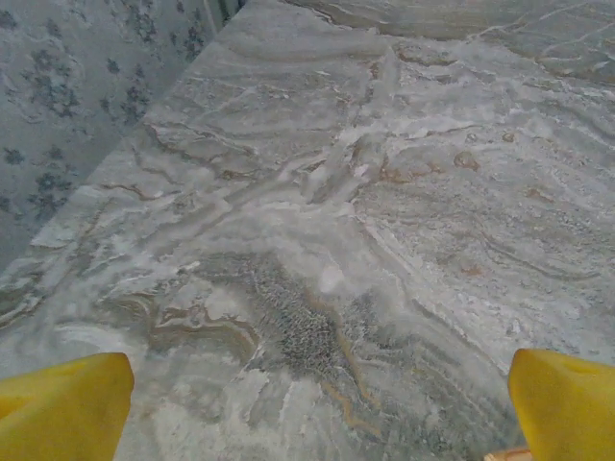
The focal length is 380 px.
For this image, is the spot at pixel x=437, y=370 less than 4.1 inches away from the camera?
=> No.
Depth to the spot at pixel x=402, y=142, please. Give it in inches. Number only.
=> 9.4
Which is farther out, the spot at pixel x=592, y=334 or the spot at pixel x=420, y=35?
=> spot at pixel x=420, y=35
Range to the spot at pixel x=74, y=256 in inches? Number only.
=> 8.4
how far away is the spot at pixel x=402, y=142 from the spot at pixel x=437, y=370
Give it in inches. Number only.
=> 5.6
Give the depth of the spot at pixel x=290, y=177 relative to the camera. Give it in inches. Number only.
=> 9.1
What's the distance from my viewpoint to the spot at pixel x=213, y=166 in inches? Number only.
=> 9.7
